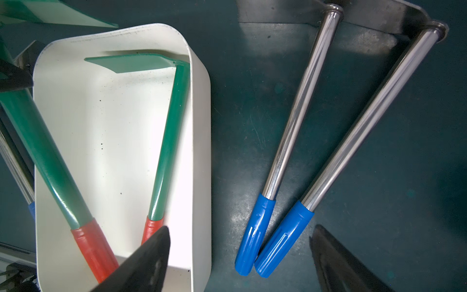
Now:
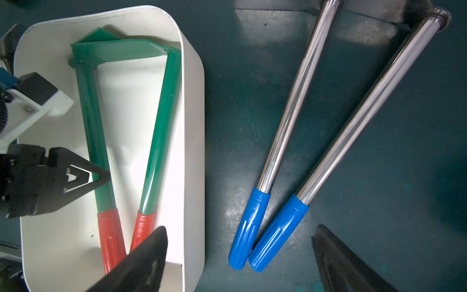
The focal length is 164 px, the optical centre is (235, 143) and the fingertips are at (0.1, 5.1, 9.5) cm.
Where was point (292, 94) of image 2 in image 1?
[295, 103]
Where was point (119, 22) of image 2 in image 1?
[131, 38]
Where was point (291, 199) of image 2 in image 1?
[296, 205]
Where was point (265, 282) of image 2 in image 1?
[271, 288]
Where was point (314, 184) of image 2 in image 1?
[318, 190]
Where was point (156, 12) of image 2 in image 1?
[166, 29]
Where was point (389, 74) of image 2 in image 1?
[390, 84]
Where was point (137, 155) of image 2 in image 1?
[147, 162]
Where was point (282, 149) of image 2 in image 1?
[287, 156]
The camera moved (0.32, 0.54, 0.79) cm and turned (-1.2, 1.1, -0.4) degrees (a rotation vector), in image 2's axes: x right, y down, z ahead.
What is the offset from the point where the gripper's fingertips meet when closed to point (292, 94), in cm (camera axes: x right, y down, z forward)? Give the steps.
Same point in image 1: (295, 103)
Lens distortion: small
Without the rotation = (295, 103) rotated by (1.2, -1.1, 0.4) degrees = (292, 100)
Disparity in y = 100 - 94 = 6 px, too small to triangulate
Depth ≈ 21.0 cm
Right of the camera ≈ 7.2 cm
Down from the camera ≈ -5.9 cm
Offset = (right, down, depth) - fingertips = (7.2, -5.9, 21.0) - (0.1, 5.1, 9.5) = (7.1, -11.0, 11.5) cm
Between the fingers? no
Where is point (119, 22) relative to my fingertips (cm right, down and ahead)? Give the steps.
Same point in image 1: (131, 38)
Lens distortion: small
Without the rotation = (131, 38) rotated by (1.2, -1.1, 0.4) degrees = (126, 31)
Disparity in y = 31 - 22 = 9 px, too small to triangulate
Depth ≈ 20.7 cm
Right of the camera ≈ -14.8 cm
Down from the camera ≈ -14.4 cm
Offset = (right, down, depth) - fingertips = (-14.8, -14.4, 20.7) - (0.1, 5.1, 9.5) = (-14.9, -19.5, 11.2) cm
Between the fingers? no
